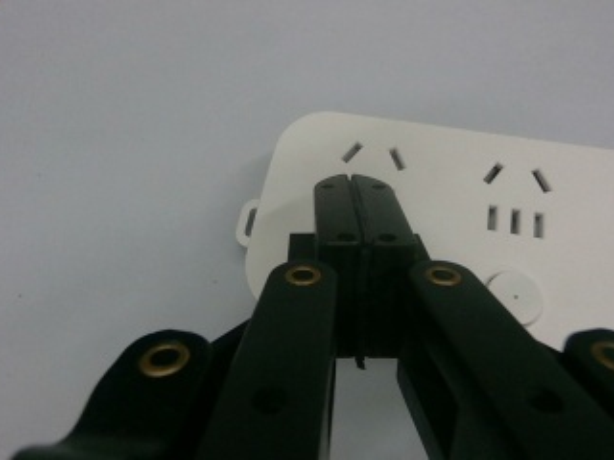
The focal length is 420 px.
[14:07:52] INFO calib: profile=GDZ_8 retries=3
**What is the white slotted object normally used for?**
plugging in electrical devices

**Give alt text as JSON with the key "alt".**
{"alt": "A closed black gripper in front of a white power strip on a pale grey surface"}

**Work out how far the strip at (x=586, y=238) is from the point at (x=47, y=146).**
20.1 centimeters.

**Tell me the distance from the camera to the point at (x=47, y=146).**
17.8 centimeters.

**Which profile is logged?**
The logged profile is GDZ_8.

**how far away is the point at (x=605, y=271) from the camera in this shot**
10.8 centimeters.

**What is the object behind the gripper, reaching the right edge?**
a power strip

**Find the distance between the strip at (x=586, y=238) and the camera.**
11.2 centimeters.

